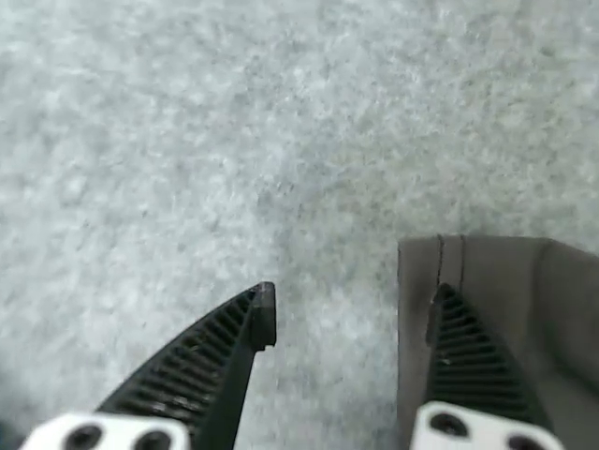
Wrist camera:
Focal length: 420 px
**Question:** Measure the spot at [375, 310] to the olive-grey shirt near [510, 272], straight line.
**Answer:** 4.2 cm

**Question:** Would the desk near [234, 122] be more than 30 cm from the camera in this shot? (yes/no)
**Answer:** no

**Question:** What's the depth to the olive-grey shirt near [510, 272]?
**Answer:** 12.9 cm

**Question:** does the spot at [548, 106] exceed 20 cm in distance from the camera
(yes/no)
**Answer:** no

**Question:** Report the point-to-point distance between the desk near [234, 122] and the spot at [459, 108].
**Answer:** 6.5 cm

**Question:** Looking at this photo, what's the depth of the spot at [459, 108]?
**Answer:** 12.4 cm

